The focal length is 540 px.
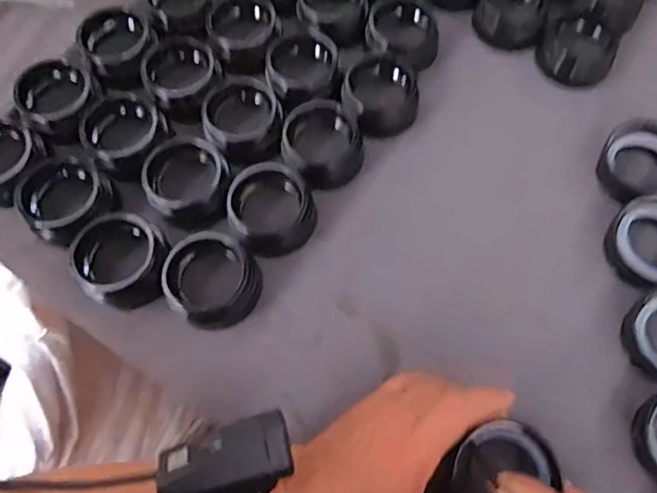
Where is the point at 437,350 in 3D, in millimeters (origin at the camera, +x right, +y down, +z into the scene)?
(84, 78, 401)

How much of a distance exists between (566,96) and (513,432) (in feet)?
0.992

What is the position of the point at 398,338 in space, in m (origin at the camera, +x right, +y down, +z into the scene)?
(0.054, 0.069, 0.401)

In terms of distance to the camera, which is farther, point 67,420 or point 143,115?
point 67,420

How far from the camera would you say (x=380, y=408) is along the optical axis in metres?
0.339

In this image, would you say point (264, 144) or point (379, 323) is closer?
point (379, 323)

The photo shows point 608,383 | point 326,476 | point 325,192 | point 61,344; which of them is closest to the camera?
point 326,476

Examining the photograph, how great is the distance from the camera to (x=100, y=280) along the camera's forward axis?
418 mm

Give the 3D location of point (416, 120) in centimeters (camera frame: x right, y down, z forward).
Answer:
(7.8, -10.9, 46.2)

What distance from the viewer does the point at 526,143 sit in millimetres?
457

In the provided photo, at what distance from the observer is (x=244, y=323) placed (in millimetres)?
397

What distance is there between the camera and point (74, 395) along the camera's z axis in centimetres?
78.2

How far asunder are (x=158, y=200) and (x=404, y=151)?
20.4cm

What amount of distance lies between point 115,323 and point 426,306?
0.238 metres

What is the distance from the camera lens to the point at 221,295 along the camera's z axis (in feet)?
1.290

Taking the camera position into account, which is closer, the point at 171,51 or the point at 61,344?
the point at 171,51

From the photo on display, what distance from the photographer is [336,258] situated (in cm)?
42.0

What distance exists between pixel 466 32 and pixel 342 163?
18.8 cm

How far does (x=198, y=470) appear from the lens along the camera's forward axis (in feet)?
0.952

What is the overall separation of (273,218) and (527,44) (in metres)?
0.285

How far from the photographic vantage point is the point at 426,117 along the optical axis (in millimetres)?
463

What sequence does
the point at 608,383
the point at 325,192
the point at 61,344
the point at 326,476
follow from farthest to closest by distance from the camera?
the point at 61,344 → the point at 325,192 → the point at 608,383 → the point at 326,476

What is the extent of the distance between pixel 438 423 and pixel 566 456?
0.129 meters
